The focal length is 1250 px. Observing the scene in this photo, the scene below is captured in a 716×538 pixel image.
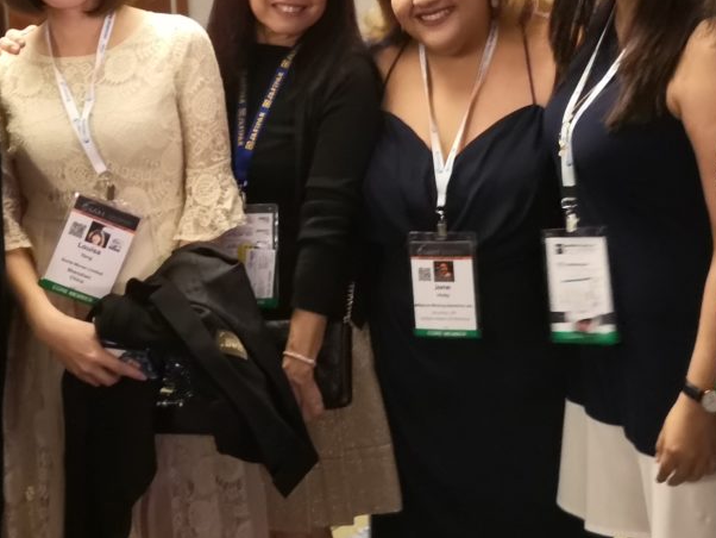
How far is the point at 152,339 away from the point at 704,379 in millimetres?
787

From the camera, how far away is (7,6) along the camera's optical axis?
2.07m

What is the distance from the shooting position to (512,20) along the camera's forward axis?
6.79 ft

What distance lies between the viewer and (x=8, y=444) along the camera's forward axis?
7.06 ft

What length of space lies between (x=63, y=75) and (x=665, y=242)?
98cm

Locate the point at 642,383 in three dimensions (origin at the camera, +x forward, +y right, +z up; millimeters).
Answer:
(1837, 413, -164)

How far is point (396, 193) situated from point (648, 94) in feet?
1.50

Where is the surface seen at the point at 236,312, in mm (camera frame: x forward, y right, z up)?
(1899, -183, -63)

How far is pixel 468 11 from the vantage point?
6.64 feet

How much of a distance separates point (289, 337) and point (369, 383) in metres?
0.18

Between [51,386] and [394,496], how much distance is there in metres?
0.60

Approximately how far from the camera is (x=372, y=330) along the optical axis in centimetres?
216

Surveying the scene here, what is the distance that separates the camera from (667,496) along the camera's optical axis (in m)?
1.81

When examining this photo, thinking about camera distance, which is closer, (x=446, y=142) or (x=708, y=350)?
(x=708, y=350)

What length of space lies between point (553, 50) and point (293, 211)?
51 centimetres

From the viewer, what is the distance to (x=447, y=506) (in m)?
2.11

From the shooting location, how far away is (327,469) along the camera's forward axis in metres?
2.16

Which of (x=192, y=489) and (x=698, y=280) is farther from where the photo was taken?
(x=192, y=489)

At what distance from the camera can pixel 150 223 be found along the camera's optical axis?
2.00m

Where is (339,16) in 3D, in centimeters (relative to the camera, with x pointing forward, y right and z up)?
(212, -3, 44)
